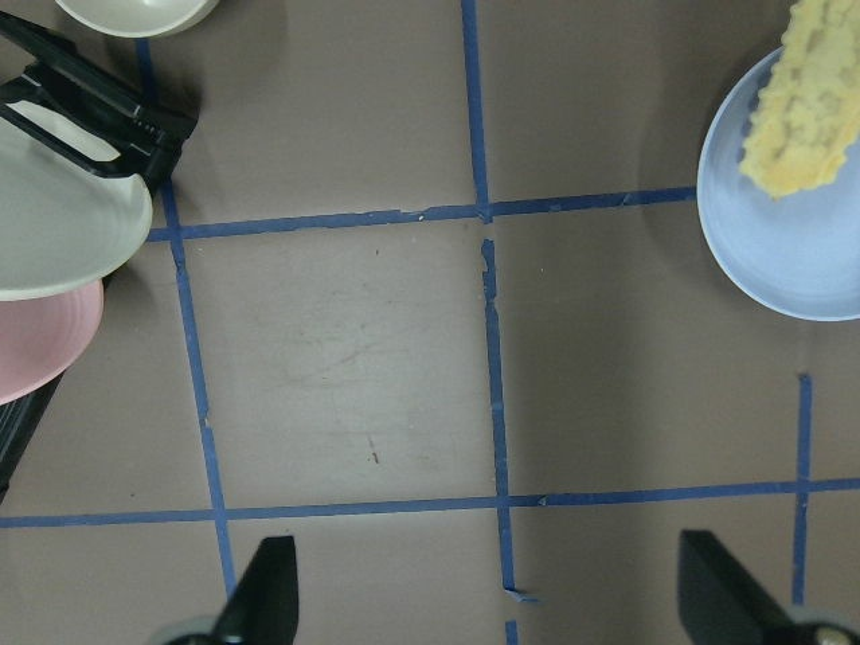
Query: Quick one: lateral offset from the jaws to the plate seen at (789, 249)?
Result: 0.248 m to the right
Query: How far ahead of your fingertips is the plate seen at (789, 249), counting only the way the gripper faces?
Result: 0.313 m
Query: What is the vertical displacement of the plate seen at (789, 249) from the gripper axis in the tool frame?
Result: 0.079 m up
